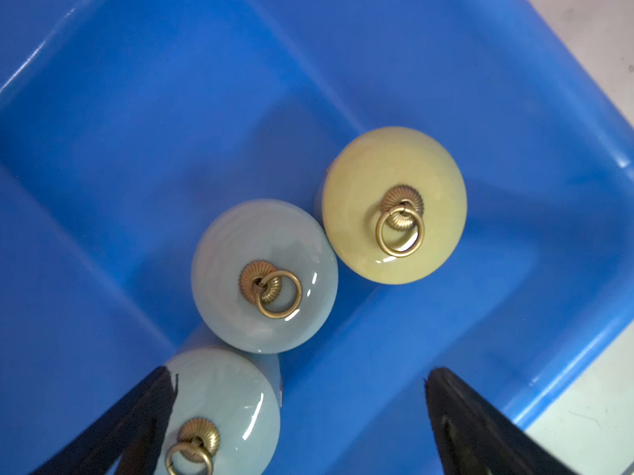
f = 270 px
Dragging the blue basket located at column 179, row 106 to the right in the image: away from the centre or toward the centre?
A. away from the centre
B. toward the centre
B
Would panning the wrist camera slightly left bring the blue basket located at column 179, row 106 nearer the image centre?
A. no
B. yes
B
